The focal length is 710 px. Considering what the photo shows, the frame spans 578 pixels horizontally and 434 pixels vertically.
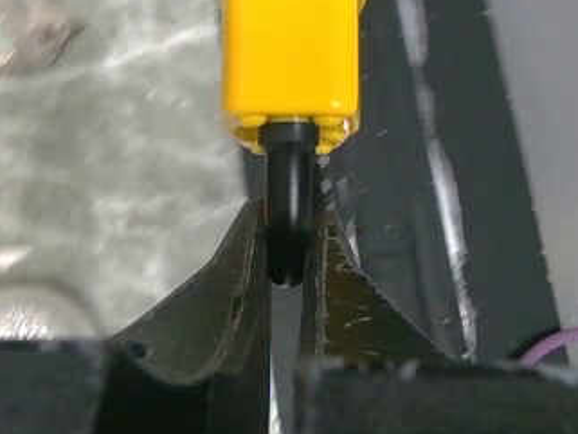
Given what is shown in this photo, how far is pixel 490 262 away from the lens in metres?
0.377

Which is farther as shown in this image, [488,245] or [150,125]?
[488,245]

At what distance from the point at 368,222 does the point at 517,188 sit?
89 millimetres

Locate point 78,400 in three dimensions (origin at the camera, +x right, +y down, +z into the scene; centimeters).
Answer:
(-1.0, 0.9, 3.5)

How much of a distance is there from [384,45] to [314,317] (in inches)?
12.17

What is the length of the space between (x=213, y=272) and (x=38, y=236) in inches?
9.82

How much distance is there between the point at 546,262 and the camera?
1.263ft

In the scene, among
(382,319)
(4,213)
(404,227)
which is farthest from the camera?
(404,227)

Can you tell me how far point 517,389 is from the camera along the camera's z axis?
0.034 metres

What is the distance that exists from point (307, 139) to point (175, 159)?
0.244 metres

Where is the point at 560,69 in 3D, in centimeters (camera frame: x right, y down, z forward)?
(16.0, -8.7, 40.0)

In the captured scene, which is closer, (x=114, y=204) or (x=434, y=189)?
(x=114, y=204)

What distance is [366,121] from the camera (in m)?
0.372

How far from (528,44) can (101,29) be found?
238 mm

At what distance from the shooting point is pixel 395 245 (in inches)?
14.52

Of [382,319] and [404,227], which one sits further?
[404,227]

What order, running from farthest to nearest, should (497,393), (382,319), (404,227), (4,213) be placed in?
(404,227)
(4,213)
(382,319)
(497,393)

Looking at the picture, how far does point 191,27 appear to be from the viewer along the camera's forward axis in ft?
1.178

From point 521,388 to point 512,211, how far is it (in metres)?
0.367

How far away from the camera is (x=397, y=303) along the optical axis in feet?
1.203

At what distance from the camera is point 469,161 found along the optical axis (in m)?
0.380

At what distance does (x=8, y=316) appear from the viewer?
316 millimetres

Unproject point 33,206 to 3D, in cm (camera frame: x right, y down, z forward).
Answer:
(-11.8, -0.6, 33.5)
